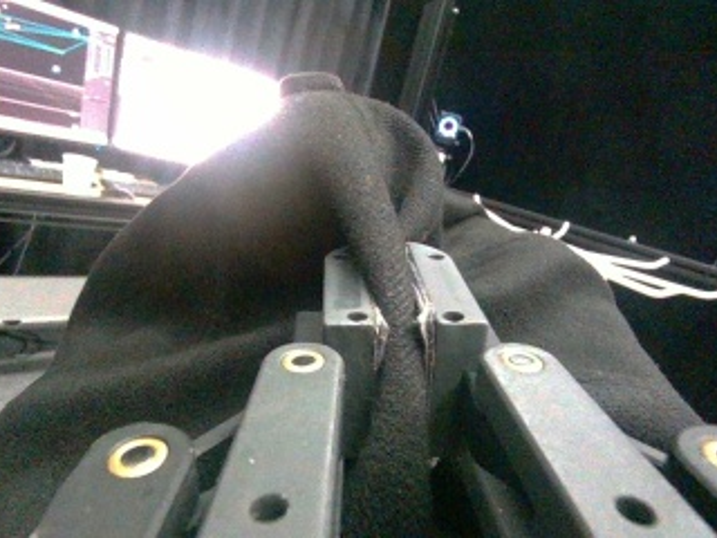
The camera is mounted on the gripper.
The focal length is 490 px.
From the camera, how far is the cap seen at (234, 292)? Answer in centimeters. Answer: 13.4
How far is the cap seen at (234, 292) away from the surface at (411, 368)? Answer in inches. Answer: 2.7
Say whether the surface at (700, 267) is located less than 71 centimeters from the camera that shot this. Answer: no
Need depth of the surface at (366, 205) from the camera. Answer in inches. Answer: 3.9
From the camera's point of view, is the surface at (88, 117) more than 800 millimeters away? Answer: yes
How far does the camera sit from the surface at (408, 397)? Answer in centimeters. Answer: 7.9
